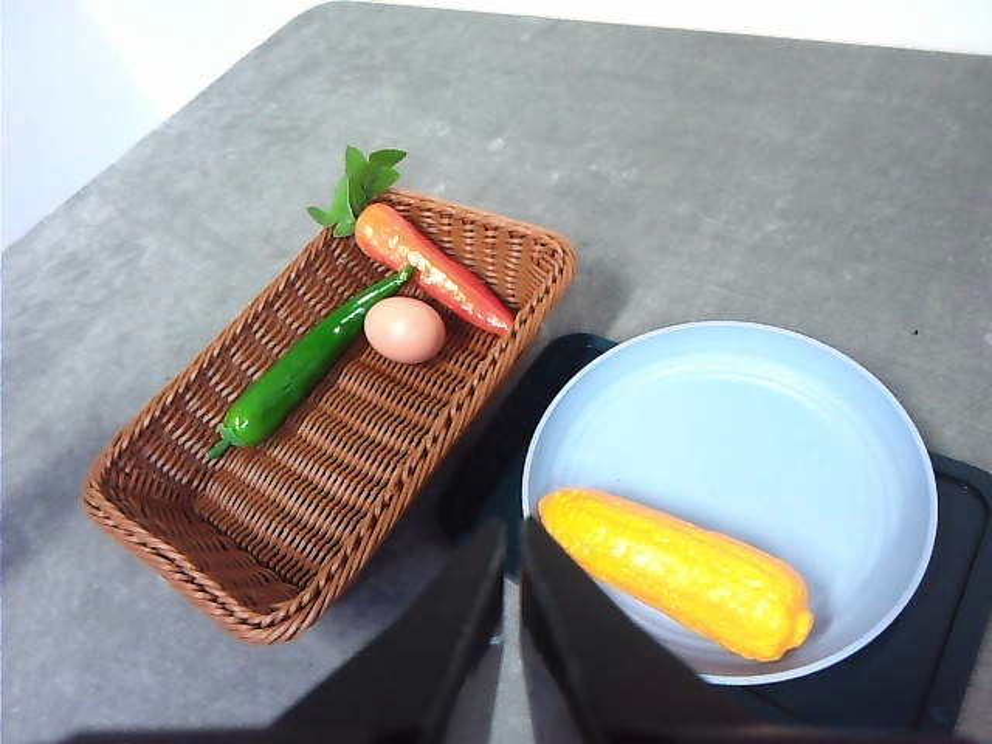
<question>How wide does the egg at x=405, y=329 measure? [centimeters]</question>
<answer>5.3 cm</answer>
<question>Could you estimate how far the green pepper at x=303, y=371 is from the camera? [centimeters]</question>
<answer>47.0 cm</answer>
<question>For this image, determine the depth of the egg at x=405, y=329. [centimeters]</question>
<answer>45.8 cm</answer>
<question>What's the camera depth reading for the carrot at x=431, y=268? [centimeters]</question>
<answer>48.1 cm</answer>
